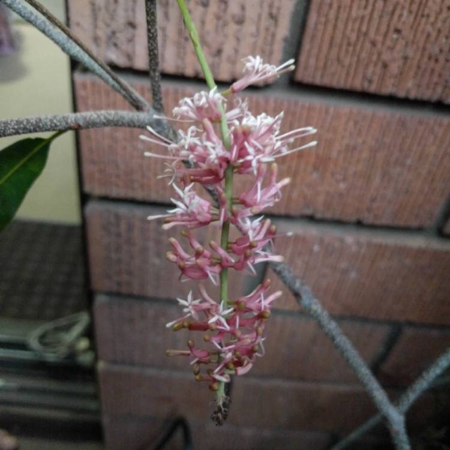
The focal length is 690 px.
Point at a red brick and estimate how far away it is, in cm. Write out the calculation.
Location: (281, 343)
Edges: (96, 329), (375, 355)
Apparent size = sqrt((375 - 96)^2 + (355 - 329)^2) = 280 px
Physical size ≈ 22.5 cm
Depth = focal length * physical size / apparent size = 690 * 22.5 / 280 = 55.4 cm
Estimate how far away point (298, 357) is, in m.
0.567
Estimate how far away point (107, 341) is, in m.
0.565
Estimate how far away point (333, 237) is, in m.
0.479
